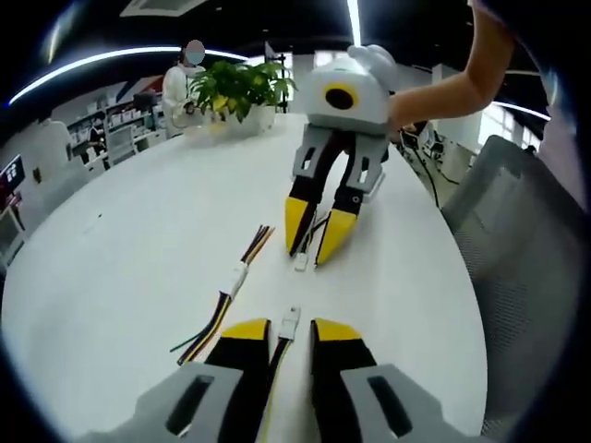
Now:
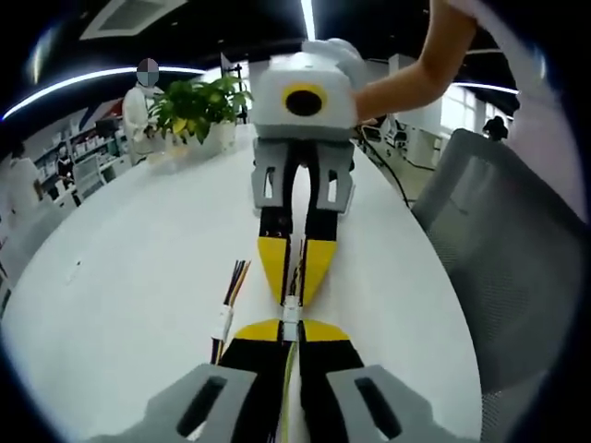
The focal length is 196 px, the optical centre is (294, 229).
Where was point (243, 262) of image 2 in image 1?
[267, 227]
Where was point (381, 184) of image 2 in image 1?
[414, 182]
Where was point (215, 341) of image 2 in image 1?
[223, 295]
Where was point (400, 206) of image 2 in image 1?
[429, 204]
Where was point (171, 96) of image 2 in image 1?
[214, 74]
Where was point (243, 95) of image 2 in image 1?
[285, 82]
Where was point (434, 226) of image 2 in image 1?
[460, 229]
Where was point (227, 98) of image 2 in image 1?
[270, 82]
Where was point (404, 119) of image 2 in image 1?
[442, 131]
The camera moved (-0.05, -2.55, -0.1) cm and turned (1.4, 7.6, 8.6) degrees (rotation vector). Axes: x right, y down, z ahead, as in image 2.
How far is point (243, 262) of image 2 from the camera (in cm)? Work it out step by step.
In image 1: (267, 227)
Lens distortion: small
Corrected for the turn = (267, 227) rotated by (-1.4, -7.6, -8.6) degrees = (240, 238)
Disparity in y = 238 − 262 = -24 px
Pixels from centre = 238 − 229 = 9 px
Depth = (focal length × move down − pixels from centre × move ahead) ÷ disparity = (196 × (-2.55) − 9 × (-0.1)) ÷ (-24) = (-499.8 − (-0.9)) ÷ (-24) = -498.9 ÷ (-24) = 20.8 cm
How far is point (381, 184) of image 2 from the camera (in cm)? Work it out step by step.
In image 1: (414, 182)
Lens distortion: too large to triangulate
Depth by eye ≈ 37.0 cm
